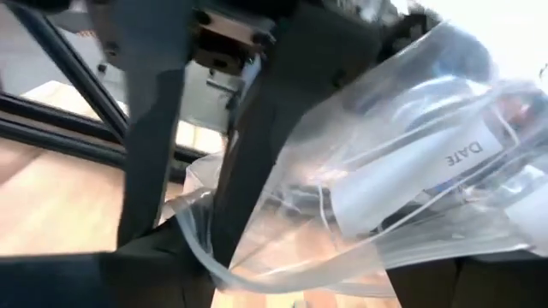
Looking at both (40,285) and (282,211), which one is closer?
(40,285)

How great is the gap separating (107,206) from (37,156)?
123mm

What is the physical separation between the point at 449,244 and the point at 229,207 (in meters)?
0.058

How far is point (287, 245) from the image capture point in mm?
85

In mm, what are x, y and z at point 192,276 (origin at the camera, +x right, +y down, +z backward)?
(-20, 31, -69)

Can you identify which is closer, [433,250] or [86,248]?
[433,250]

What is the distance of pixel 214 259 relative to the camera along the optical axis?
8.3 cm

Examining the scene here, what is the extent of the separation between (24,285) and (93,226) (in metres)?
0.329

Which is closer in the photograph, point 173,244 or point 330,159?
point 173,244

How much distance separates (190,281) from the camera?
0.221ft

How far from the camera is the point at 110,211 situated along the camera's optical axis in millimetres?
335

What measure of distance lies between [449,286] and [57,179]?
1.369ft

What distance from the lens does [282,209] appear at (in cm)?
8.6

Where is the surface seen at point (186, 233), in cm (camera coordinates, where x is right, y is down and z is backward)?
(-2.1, 1.9, -6.7)

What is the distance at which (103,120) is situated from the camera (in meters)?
0.340

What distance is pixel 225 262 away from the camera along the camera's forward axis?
8.6 cm

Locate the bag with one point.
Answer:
[368,197]

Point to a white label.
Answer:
[410, 174]

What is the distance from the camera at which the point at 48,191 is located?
1.061 ft
